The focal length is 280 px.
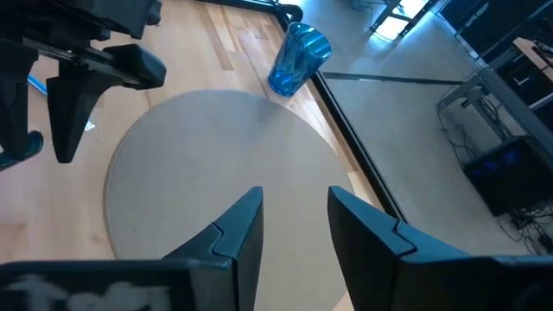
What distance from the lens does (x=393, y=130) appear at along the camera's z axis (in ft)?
7.363

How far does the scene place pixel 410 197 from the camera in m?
1.896

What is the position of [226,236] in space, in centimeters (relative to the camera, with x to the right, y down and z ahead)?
(-1.1, 2.0, 6.7)

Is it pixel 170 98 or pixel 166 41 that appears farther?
pixel 166 41

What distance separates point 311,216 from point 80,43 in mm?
348

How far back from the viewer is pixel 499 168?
2.173m

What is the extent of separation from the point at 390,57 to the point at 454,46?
6.710ft

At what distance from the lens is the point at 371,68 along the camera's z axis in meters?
2.655

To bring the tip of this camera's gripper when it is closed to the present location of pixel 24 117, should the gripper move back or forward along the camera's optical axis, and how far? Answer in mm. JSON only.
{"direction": "forward", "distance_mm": 73}

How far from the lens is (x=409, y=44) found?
3.441 meters

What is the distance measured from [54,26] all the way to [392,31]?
385.5 centimetres

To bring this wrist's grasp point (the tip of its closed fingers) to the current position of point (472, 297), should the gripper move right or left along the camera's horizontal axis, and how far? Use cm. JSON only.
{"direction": "right", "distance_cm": 1.9}

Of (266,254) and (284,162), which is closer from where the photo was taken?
(266,254)

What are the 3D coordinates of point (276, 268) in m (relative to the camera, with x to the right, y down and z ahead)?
(0.002, 0.149, 0.362)

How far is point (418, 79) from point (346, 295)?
314.1cm

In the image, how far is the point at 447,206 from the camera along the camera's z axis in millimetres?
2011

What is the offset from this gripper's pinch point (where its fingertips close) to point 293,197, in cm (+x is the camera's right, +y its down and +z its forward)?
(1.7, 4.9, 32.4)

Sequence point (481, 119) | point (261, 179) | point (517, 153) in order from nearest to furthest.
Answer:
point (261, 179) < point (517, 153) < point (481, 119)

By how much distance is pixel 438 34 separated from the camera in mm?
4181

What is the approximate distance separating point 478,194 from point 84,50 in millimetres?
2777

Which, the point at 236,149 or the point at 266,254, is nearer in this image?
the point at 266,254

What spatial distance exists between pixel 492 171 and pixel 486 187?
0.454 ft

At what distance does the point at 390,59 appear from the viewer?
2959mm

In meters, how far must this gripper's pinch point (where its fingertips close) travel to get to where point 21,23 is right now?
0.206

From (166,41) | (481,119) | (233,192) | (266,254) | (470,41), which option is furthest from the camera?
(470,41)

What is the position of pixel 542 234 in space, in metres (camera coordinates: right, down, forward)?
(2.239, 0.683, 2.330)

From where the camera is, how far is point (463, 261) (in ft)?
0.142
